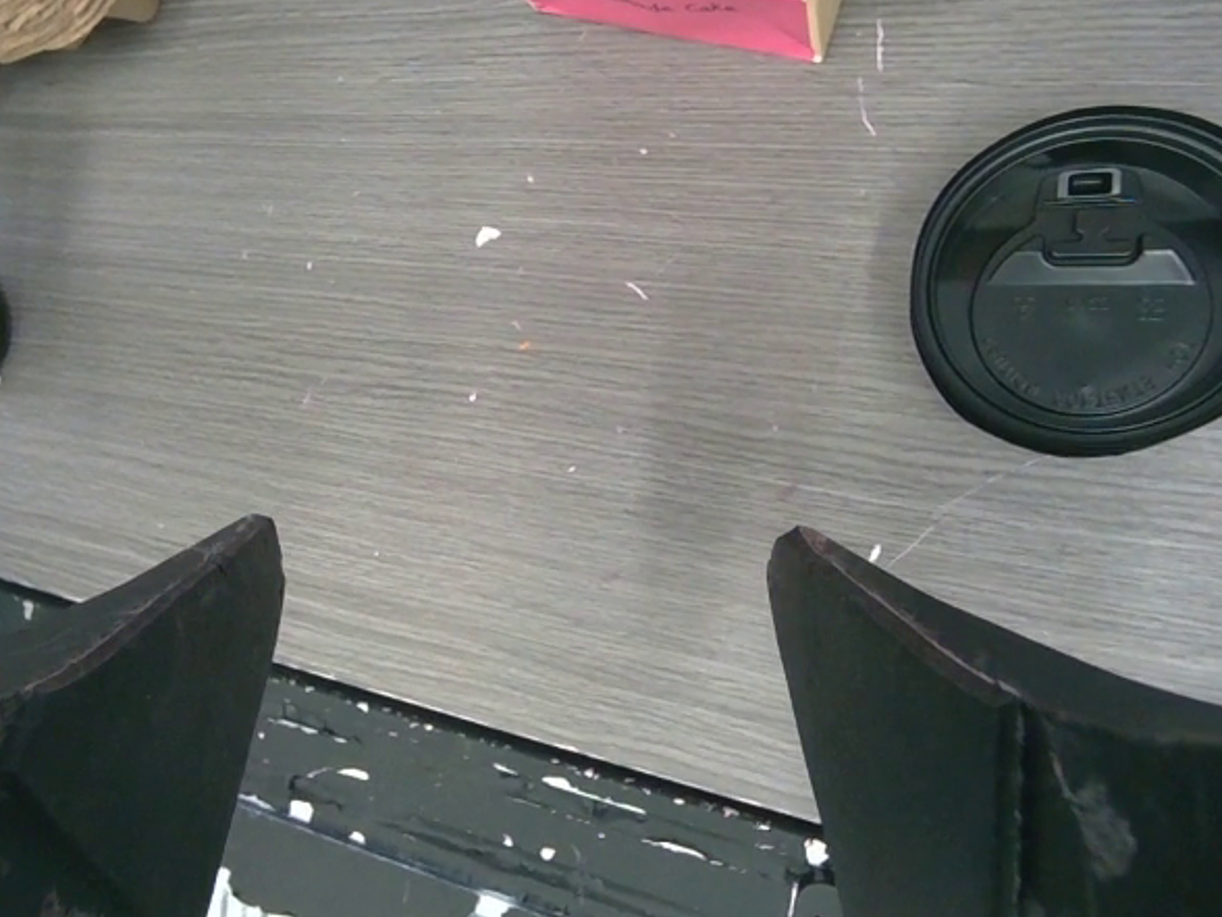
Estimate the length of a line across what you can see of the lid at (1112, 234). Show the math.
Actual size ≈ 9.3 cm
Edge pixels: (1112, 109), (1112, 452)
Apparent size = 452 - 109 = 343 px
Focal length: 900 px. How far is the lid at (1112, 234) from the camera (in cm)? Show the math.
Distance = focal length · actual size / apparent size = 900 · 9.3 / 343 = 24.4 cm
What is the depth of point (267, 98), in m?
0.387
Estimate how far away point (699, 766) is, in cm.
32.5
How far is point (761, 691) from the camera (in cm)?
31.7
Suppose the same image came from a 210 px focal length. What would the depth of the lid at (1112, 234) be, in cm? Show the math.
Distance = focal length · actual size / apparent size = 210 · 9.3 / 343 = 5.7 cm
